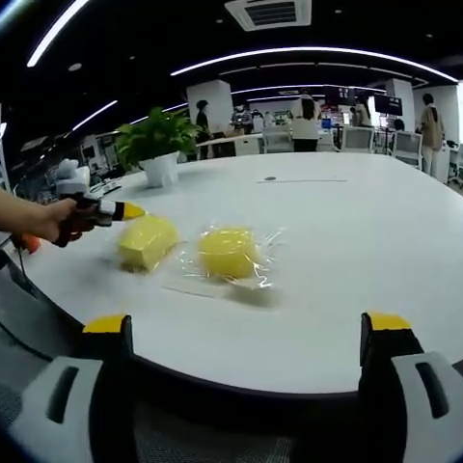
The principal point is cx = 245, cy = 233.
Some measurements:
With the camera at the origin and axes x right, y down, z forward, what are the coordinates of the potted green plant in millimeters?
(-364, -321, 675)
